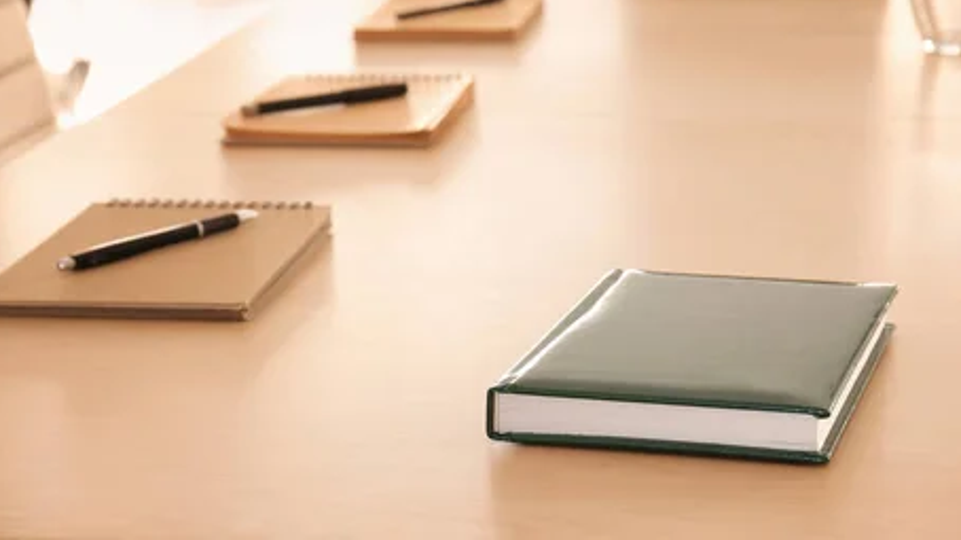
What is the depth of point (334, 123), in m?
2.416
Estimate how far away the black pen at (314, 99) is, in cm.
246.8
